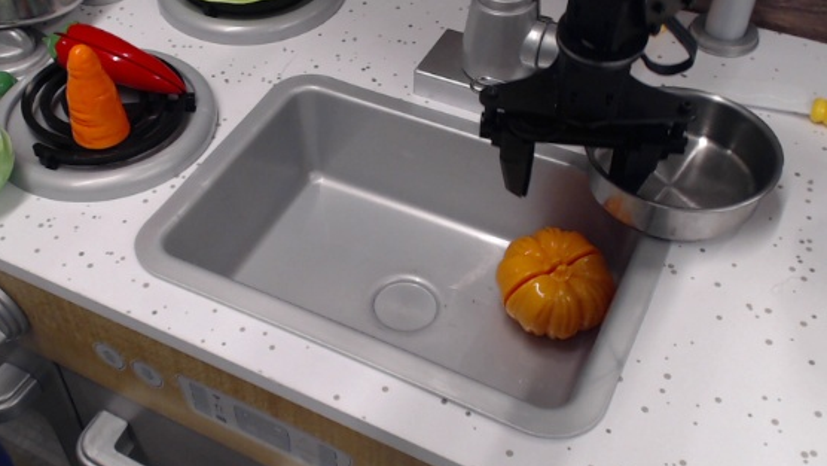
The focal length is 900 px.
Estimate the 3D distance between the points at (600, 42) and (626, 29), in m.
0.01
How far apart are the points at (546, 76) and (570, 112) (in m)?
0.03
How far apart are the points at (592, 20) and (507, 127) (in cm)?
7.9
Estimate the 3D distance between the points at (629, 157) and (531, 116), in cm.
5.3
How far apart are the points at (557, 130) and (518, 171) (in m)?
0.03
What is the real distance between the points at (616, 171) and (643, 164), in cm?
3.5
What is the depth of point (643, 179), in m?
0.46
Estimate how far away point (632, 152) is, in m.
0.45
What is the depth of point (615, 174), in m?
0.49
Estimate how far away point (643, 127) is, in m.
0.45
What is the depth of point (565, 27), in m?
0.41
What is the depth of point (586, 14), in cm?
39.4
